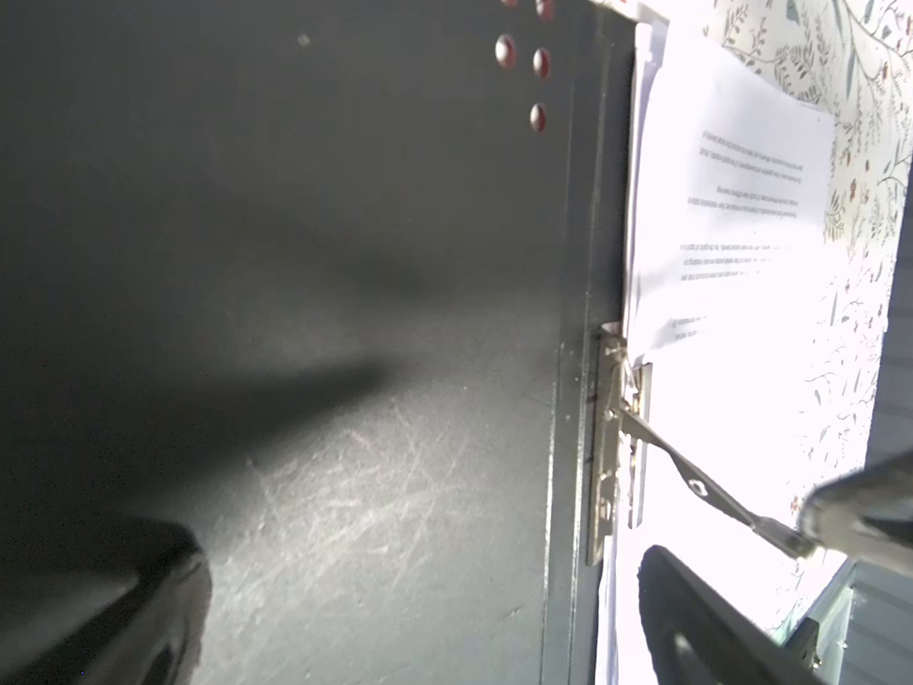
Question: Does the folder at (271, 203) lie left or right of the jaws?
Answer: Left.

Question: how much do i slide the jaws over and up or down so they're lined up on the files at (743, 203)
Answer: Right by 0.174 m / up by 0.037 m.

Question: If the end effector travels 0.016 m straight along where it's pointed, does it stop short of the folder at (271, 203)? True or false?
Answer: True.

Question: in my own camera frame should I move up or down so I'm pointing straight at the folder at (271, 203)
Answer: Up.

